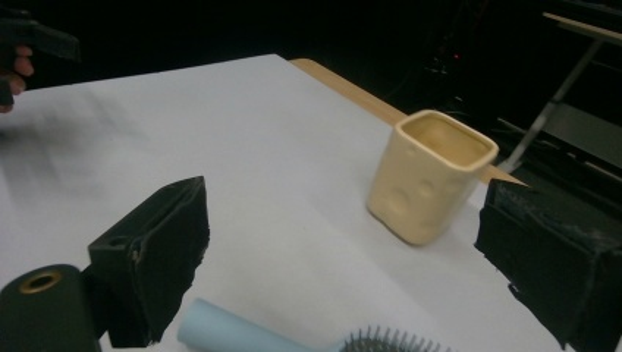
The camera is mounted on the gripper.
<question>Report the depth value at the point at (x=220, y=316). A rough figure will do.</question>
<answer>9 in</answer>
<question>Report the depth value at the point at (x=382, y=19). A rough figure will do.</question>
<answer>54 in</answer>
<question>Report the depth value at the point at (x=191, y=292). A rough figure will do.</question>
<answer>10 in</answer>
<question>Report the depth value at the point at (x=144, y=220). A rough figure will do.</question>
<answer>3 in</answer>
